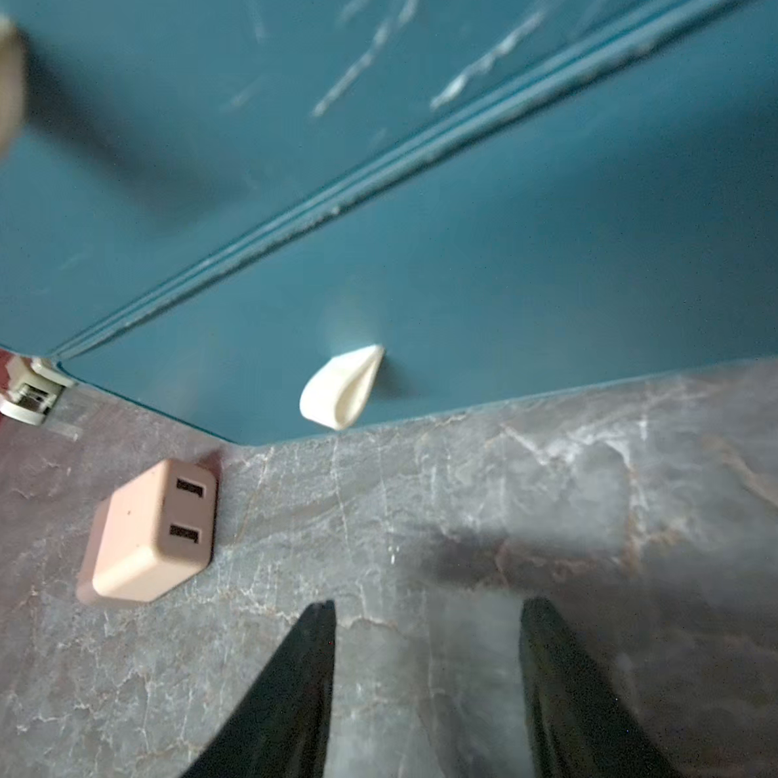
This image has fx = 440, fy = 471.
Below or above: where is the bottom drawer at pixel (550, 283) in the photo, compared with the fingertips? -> Above
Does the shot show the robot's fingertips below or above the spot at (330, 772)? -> Above
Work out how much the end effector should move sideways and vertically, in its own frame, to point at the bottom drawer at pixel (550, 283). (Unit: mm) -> Right by 23 mm, up by 66 mm
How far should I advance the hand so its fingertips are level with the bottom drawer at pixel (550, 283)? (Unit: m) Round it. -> Approximately 0.02 m
